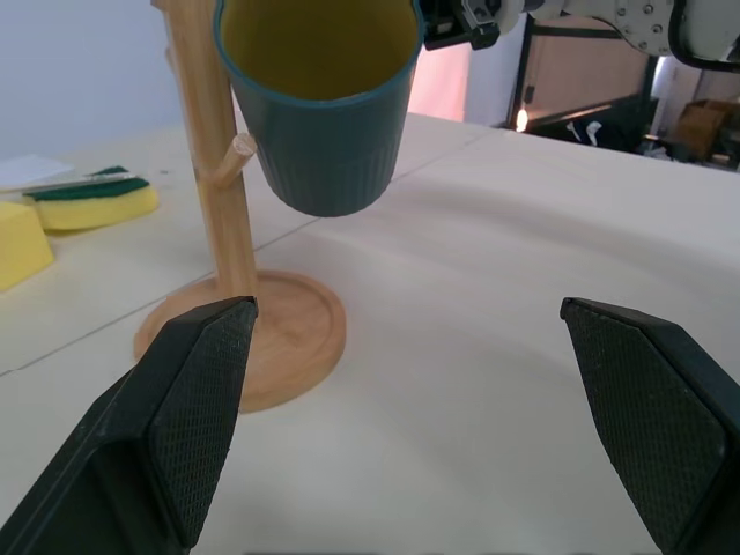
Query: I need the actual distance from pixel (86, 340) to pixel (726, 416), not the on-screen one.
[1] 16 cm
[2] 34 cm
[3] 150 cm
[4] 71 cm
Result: [2] 34 cm
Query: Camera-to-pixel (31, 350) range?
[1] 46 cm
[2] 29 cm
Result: [2] 29 cm
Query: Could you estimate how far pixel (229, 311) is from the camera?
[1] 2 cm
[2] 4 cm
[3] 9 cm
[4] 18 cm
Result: [3] 9 cm
